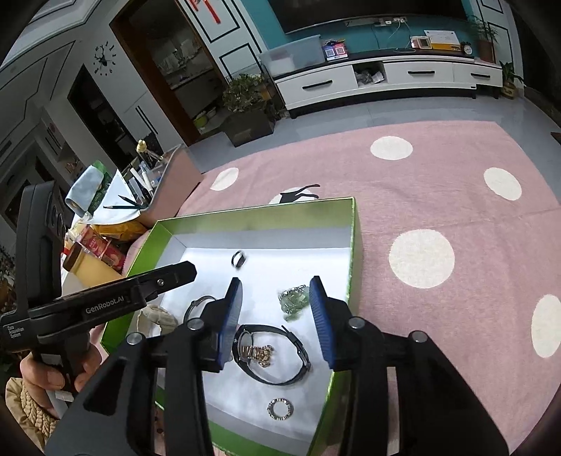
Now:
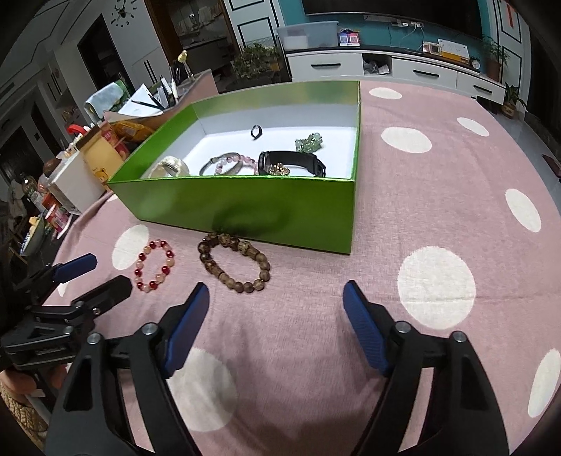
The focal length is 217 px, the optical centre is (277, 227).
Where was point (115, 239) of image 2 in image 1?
hidden
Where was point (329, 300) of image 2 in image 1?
out of view
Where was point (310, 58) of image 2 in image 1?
[300, 80]
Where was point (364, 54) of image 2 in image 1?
[354, 65]
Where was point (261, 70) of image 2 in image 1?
[252, 101]
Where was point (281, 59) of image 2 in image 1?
[270, 85]
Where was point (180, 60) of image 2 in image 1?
[139, 150]
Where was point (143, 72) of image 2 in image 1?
[137, 118]
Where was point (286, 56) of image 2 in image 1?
[275, 82]
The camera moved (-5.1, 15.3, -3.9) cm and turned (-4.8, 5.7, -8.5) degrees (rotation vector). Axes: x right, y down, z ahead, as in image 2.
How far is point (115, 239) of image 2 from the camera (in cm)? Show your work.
Same point in image 1: hidden, so can't triangulate
Estimated depth ≈ 24.7 cm
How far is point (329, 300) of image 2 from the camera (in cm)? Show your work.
Same point in image 1: out of view, so can't triangulate
Estimated depth ≈ 14.3 cm
